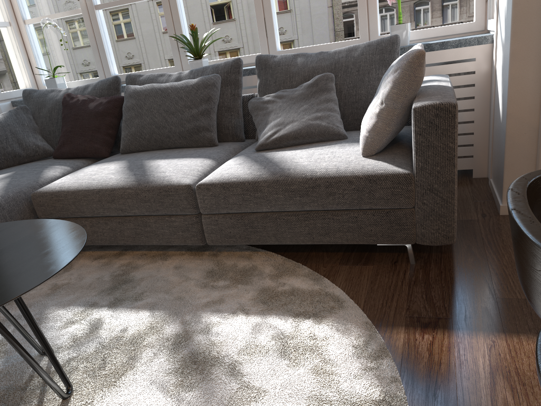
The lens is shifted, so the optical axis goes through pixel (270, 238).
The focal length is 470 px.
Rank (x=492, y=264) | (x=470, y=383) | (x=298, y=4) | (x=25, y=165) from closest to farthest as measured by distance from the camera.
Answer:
(x=470, y=383)
(x=492, y=264)
(x=25, y=165)
(x=298, y=4)

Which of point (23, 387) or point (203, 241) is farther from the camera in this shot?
point (203, 241)

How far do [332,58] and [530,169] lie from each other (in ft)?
3.82

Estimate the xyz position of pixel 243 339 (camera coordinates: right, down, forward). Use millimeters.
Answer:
(-94, 348, 1611)

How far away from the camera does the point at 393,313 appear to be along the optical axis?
64.9 inches

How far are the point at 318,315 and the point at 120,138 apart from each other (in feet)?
6.75

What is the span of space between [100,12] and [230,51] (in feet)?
81.6

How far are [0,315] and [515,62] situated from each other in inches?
98.5

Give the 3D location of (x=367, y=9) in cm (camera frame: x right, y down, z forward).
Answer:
(62, -146, 297)

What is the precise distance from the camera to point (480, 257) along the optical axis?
1.93 metres

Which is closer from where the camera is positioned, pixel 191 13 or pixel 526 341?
pixel 526 341

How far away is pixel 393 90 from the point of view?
6.16 ft

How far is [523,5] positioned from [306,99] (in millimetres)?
1038

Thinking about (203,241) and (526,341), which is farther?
(203,241)

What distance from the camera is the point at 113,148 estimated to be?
309 centimetres

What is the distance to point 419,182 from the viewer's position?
5.91ft

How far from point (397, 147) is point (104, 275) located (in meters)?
1.51

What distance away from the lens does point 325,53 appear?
2.62m

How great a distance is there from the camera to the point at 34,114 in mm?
3230

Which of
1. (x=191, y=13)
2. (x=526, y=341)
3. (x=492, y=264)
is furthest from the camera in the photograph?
(x=191, y=13)

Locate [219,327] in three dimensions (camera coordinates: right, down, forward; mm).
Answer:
(-185, 324, 1697)

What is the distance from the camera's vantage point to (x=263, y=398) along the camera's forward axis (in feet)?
4.34

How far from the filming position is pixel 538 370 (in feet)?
2.48
